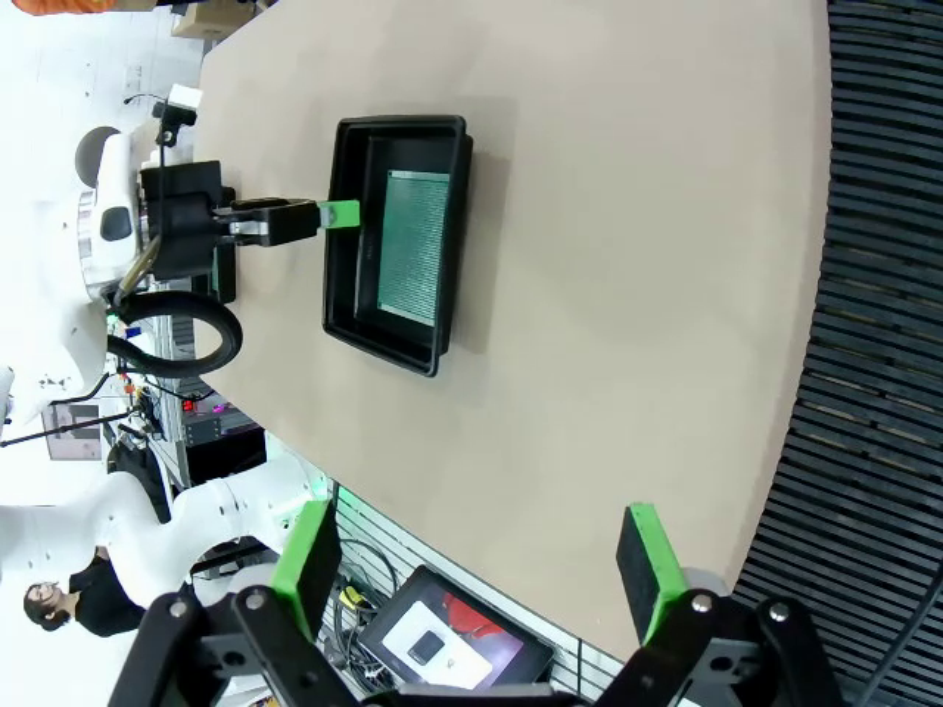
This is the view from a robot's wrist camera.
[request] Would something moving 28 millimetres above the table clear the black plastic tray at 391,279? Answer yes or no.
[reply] No.
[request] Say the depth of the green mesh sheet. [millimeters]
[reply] It's about 405 millimetres away.
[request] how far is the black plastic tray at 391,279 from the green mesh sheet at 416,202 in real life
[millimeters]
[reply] Looks like 71 millimetres.
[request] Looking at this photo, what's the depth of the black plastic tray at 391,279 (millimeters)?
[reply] I'd say 440 millimetres.
